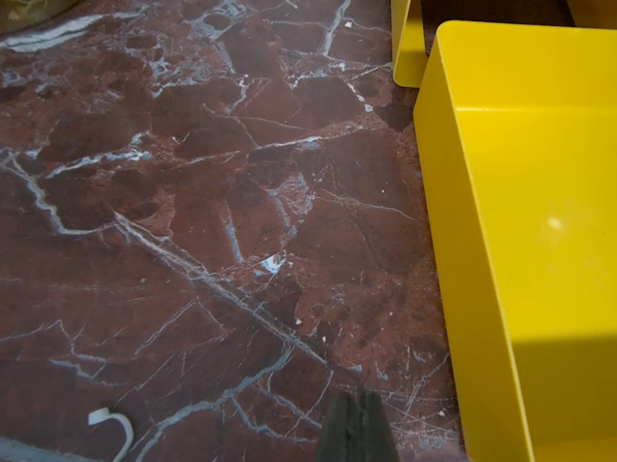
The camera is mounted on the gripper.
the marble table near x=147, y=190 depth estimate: 20.3 centimeters
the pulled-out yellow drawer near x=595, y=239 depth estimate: 17.1 centimeters
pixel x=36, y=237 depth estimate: 19.5 centimeters
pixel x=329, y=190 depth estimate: 19.7 centimeters
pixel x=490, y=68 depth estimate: 18.2 centimeters
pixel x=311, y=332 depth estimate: 16.7 centimeters
